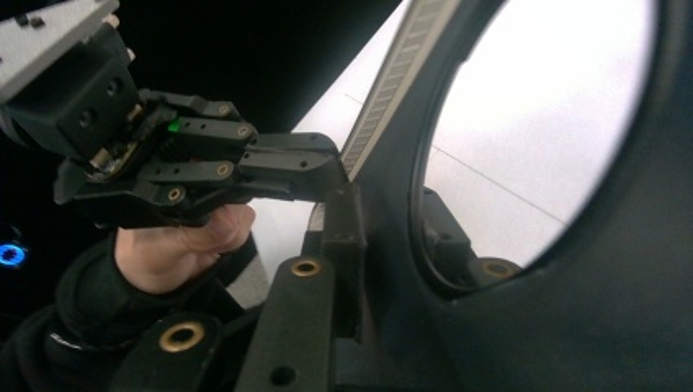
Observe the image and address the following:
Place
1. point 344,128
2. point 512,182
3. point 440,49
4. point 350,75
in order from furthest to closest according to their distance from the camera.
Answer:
point 350,75
point 344,128
point 512,182
point 440,49

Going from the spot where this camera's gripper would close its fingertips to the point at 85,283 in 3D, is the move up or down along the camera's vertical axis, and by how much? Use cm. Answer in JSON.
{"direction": "down", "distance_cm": 4.9}

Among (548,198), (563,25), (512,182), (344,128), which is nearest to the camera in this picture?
(548,198)

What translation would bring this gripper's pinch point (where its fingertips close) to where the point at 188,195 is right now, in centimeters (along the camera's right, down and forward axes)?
(-7.3, -0.7, 3.3)

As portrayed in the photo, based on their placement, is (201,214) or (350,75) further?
(350,75)

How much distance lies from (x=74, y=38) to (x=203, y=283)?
0.163 m

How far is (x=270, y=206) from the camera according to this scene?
0.429 meters

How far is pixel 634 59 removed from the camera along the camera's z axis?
8.26 inches

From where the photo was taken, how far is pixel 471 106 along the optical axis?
0.284 m

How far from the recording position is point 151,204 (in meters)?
0.145

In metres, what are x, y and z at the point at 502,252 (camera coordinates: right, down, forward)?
(0.092, 0.034, 0.209)

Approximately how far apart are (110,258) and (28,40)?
131 mm

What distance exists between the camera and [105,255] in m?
0.219

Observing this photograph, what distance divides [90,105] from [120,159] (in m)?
0.025

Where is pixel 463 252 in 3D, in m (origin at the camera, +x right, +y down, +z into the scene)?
(0.026, 0.012, 0.077)

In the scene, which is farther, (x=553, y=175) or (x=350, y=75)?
(x=350, y=75)

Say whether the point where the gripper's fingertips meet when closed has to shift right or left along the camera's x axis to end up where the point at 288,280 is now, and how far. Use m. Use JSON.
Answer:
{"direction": "left", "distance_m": 0.019}

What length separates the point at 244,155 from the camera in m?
0.144

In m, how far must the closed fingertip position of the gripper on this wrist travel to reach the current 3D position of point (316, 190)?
0.033

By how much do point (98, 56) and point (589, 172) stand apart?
244 millimetres

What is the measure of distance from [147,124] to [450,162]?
203 mm

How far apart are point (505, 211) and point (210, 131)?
0.576 ft

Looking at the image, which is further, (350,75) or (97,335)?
(350,75)

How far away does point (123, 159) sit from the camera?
15.6 cm

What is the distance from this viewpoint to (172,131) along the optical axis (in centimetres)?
16.7

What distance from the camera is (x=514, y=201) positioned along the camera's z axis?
0.719ft

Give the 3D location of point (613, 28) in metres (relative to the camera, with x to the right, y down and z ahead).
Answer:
(0.174, -0.109, 0.229)
